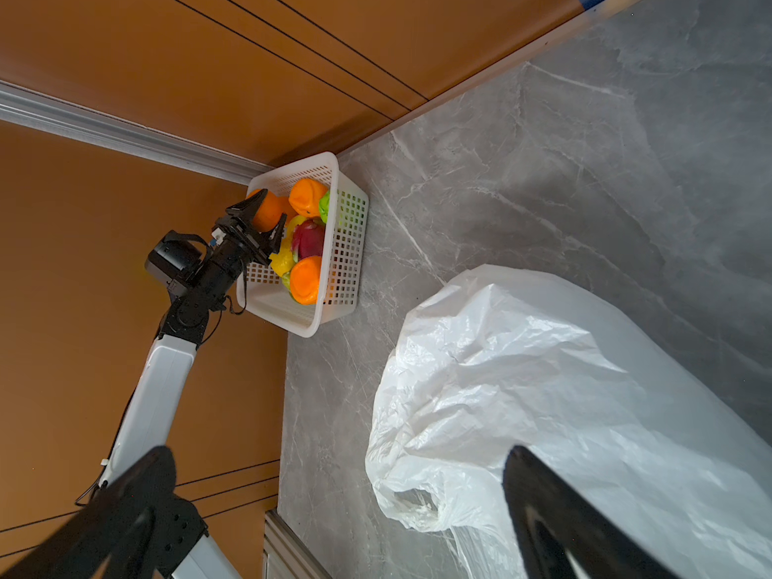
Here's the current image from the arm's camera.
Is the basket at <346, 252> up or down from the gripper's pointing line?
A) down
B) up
A
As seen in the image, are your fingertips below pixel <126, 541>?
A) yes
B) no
B
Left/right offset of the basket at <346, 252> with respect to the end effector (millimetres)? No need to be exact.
19 mm right
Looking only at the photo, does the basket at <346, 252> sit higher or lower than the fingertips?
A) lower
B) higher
B
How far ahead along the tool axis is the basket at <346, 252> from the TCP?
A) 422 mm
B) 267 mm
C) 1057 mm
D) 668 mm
A
